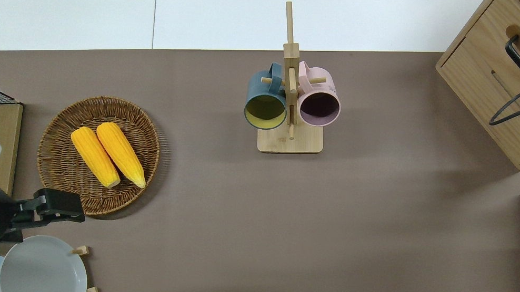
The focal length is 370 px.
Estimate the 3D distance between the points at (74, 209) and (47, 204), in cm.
3.9
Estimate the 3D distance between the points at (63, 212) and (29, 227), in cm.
4.1
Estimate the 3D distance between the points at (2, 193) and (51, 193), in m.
0.044
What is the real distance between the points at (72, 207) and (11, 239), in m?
0.115
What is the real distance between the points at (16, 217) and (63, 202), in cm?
4.9
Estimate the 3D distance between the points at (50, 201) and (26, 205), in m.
0.027
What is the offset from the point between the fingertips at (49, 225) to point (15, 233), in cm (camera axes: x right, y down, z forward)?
-4.1, 1.1, -1.1
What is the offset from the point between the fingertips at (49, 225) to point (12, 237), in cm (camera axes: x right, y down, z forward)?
-3.8, 1.6, -1.8
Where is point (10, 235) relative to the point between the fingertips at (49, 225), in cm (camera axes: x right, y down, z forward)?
-3.9, 1.2, -2.1
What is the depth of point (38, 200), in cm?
42.6
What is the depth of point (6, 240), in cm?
49.1
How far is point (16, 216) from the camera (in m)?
0.418
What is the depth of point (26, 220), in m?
0.439
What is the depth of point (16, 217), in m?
0.419
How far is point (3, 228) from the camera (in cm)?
39.9
